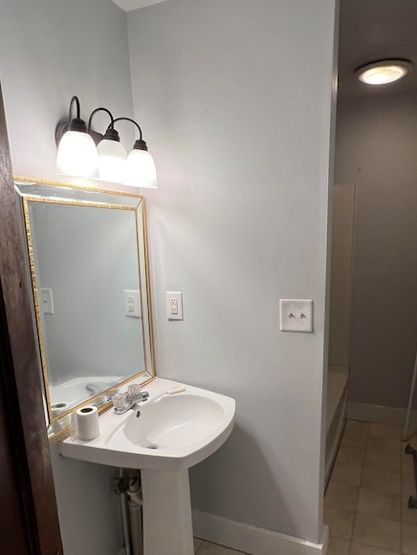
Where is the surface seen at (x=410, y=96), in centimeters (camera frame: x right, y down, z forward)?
(130, -114, 265)

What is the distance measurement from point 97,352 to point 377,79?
81.5 inches

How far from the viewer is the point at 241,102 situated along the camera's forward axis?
1577 millimetres

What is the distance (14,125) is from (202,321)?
0.95 m

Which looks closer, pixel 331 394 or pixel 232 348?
pixel 232 348

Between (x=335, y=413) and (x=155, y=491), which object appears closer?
(x=155, y=491)

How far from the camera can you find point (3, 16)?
1.25 m

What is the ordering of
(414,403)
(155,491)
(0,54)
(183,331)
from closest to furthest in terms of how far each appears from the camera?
(0,54) → (155,491) → (183,331) → (414,403)

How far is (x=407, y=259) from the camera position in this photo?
8.93 feet

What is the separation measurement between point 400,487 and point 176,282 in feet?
5.77

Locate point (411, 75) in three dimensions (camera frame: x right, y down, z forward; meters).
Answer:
(1.17, -1.14, 2.40)

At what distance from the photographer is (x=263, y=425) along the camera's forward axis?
1.65 metres

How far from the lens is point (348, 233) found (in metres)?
2.87

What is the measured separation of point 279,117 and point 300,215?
36cm

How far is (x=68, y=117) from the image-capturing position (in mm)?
1470

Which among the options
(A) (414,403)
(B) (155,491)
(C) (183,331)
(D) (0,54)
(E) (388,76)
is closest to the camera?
(D) (0,54)

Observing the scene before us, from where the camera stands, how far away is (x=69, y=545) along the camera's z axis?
139cm

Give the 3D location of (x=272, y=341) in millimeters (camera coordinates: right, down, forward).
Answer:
(261, 267, 1601)

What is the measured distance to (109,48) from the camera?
1.66 metres

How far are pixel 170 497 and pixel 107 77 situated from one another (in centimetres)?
162

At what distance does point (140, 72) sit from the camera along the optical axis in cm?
175

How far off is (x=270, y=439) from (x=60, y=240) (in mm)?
1148
